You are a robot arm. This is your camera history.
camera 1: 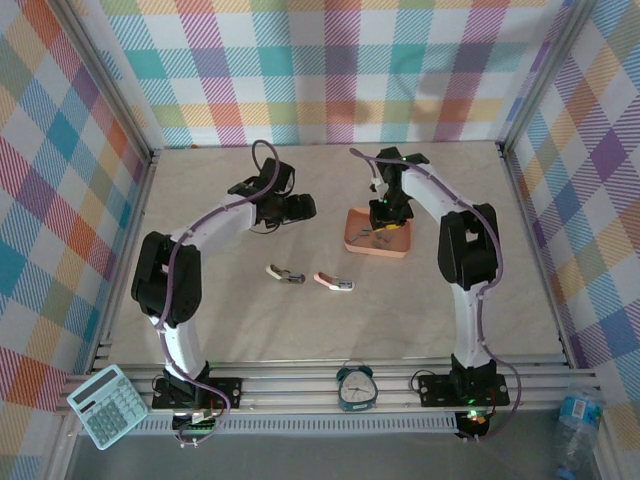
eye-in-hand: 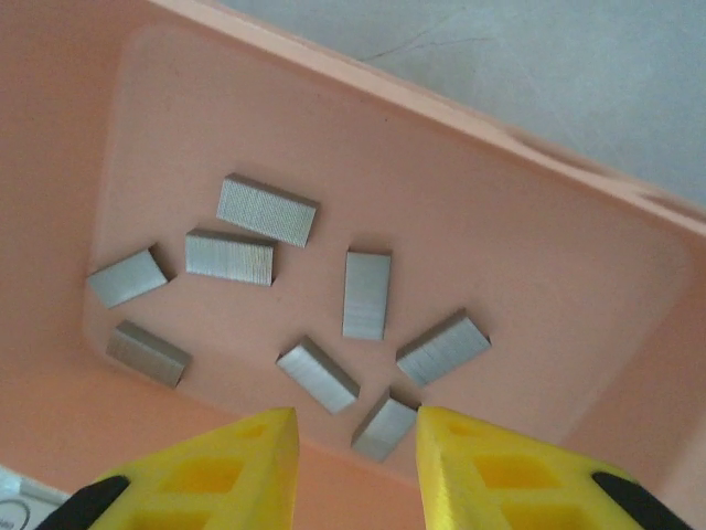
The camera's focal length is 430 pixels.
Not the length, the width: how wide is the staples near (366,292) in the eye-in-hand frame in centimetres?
Roughly 1.3 centimeters
